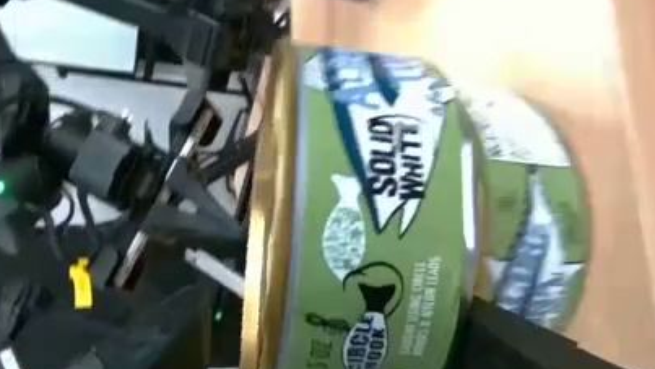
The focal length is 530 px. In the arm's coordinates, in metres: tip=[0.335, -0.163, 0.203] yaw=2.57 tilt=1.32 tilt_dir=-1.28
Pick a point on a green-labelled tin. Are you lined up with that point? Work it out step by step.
Green-labelled tin: pixel (537, 221)
Spot straight below the gripper: (555, 319)
Error right in the picture ≈ 0.014 m, ignoring height (the point only appears left of the landing spot because of the viewpoint)
Error up in the picture ≈ 0.019 m
Picture right, in the arm's axes = (cos(yaw), sin(yaw)) = (cos(2.57), sin(2.57)) = (-0.841, 0.541)
Picture up, in the arm's axes = (-sin(yaw), cos(yaw)) = (-0.541, -0.841)
Move = error right · picture right + error up · picture up = 0.014 · (-0.841, 0.541) + 0.019 · (-0.541, -0.841) = (-0.022, -0.008) m
New position = tip + move = (0.335, -0.163) + (-0.022, -0.008) = (0.313, -0.171) m
Length of the move = √((-0.022)² + (-0.008)²) = 0.023 m
Lined up (within 0.02 m)? 0.023 ≥ 0.02, so no
